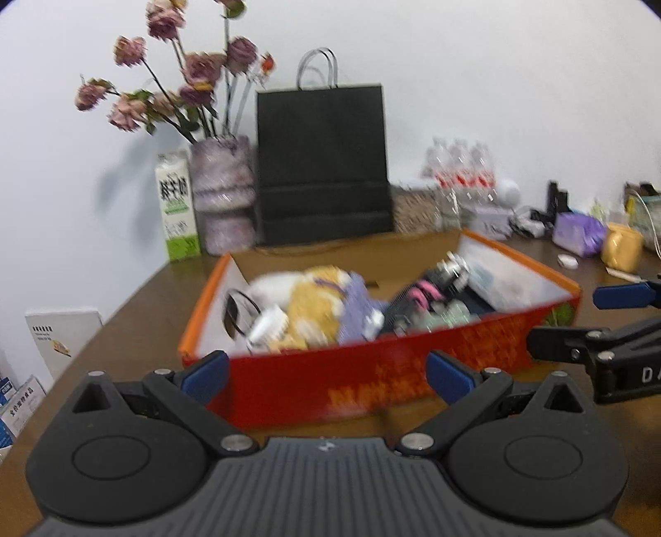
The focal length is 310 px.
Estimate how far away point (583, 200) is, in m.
0.743
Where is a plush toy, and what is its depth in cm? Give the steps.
Position in the image: (315, 310)
Opposite edges: (289, 302), (339, 323)
Size in pixels = √((339 - 289)² + (323 - 302)²) = 54 px
Physical size ≈ 5.0 cm
Depth = focal length · physical size / size in pixels = 310 · 5.0 / 54 = 28.7 cm
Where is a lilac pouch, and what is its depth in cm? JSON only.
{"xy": [579, 234], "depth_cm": 48.0}
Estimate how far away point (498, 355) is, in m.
0.205
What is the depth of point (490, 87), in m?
0.614
